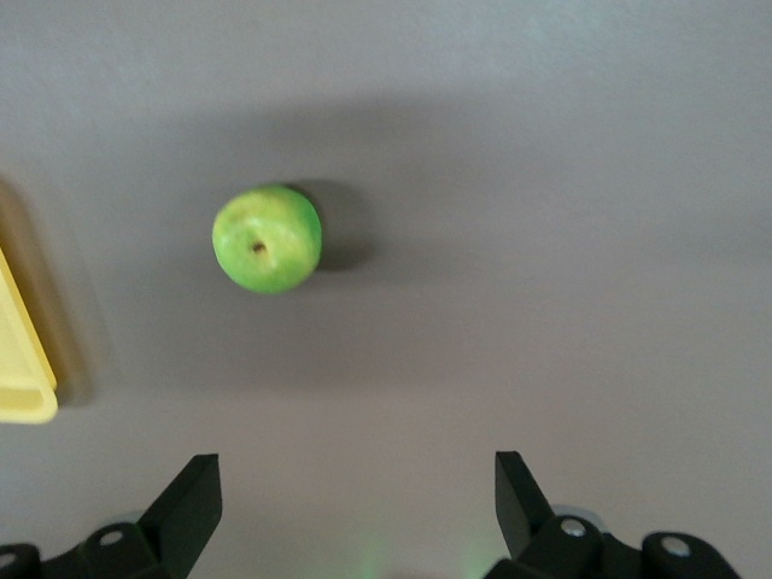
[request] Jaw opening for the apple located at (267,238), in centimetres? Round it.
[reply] Approx. 8cm.
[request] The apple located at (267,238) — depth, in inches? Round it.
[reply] Approx. 13in.
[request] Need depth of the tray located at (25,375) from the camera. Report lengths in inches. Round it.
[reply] Approx. 20in.
